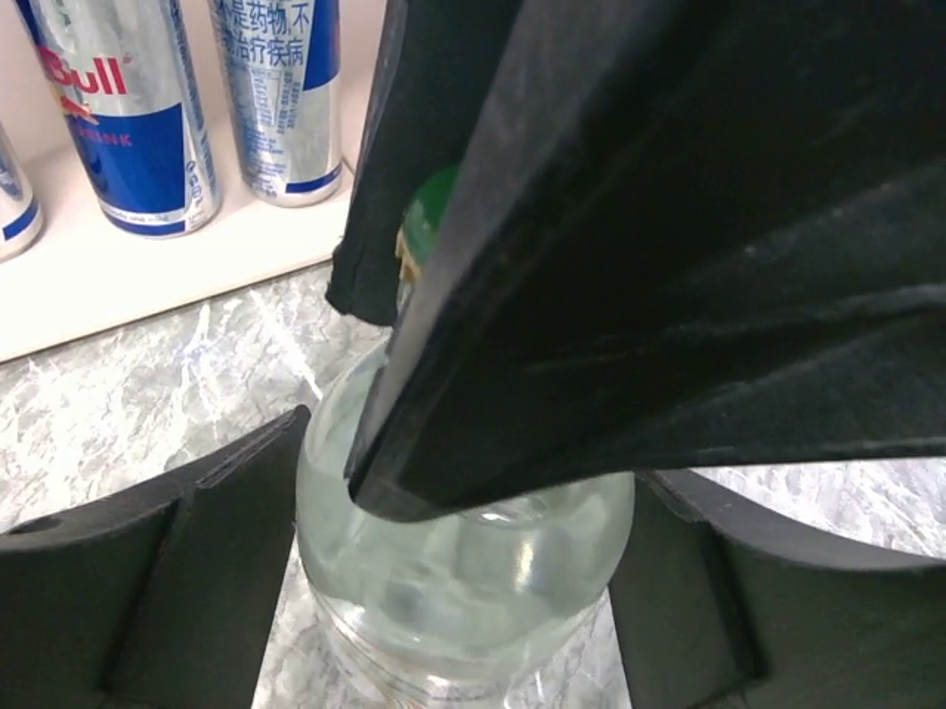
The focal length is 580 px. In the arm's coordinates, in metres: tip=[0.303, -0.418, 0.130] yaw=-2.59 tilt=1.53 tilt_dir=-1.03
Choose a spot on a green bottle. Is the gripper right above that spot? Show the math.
Green bottle: pixel (441, 609)
Spot straight below the gripper: (400, 561)
Offset right in the image ≈ -0.004 m
Offset up in the image ≈ -0.052 m
Image right, in the arm's axes = (cos(yaw), sin(yaw)) = (cos(-2.59), sin(-2.59)) = (-0.852, -0.524)
Image up, in the arm's axes = (-sin(yaw), cos(yaw)) = (0.524, -0.852)
Move = offset right * image right + offset up * image up = -0.004 * (-0.852, -0.524) + (-0.052) * (0.524, -0.852) = (-0.024, 0.046) m
New position = tip + move = (0.303, -0.418) + (-0.024, 0.046) = (0.279, -0.372) m
Distance to move = sqrt((-0.024)^2 + 0.046^2) = 0.052 m
Lined up (within 0.02 m)? 0.052 >= 0.02, so no
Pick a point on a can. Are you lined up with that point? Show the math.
Can: pixel (116, 62)
Spot straight below the gripper: (400, 561)
Offset right in the image ≈ -0.126 m
Offset up in the image ≈ 0.129 m
Image right, in the arm's axes = (cos(yaw), sin(yaw)) = (cos(-2.59), sin(-2.59)) = (-0.852, -0.524)
Image up, in the arm's axes = (-sin(yaw), cos(yaw)) = (0.524, -0.852)
Move = offset right * image right + offset up * image up = -0.126 * (-0.852, -0.524) + 0.129 * (0.524, -0.852) = (0.175, -0.044) m
New position = tip + move = (0.303, -0.418) + (0.175, -0.044) = (0.478, -0.462) m
Distance to move = sqrt(0.175^2 + (-0.044)^2) = 0.180 m
Lined up (within 0.02 m)? 0.180 >= 0.02, so no
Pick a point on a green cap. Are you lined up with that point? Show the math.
Green cap: pixel (419, 232)
Spot straight below the gripper: (400, 561)
Offset right in the image ≈ -0.017 m (measured in the arm's xy plane; from this camera angle, the point appears right of the landing spot)
Offset up in the image ≈ -0.020 m (measured in the arm's xy plane; from this camera angle, the point appears above the landing spot)
Image right, in the arm's axes = (cos(yaw), sin(yaw)) = (cos(-2.59), sin(-2.59)) = (-0.852, -0.524)
Image up, in the arm's axes = (-sin(yaw), cos(yaw)) = (0.524, -0.852)
Move = offset right * image right + offset up * image up = -0.017 * (-0.852, -0.524) + (-0.020) * (0.524, -0.852) = (0.004, 0.026) m
New position = tip + move = (0.303, -0.418) + (0.004, 0.026) = (0.307, -0.392) m
Distance to move = sqrt(0.004^2 + 0.026^2) = 0.026 m
Lined up (within 0.02 m)? 0.026 >= 0.02, so no
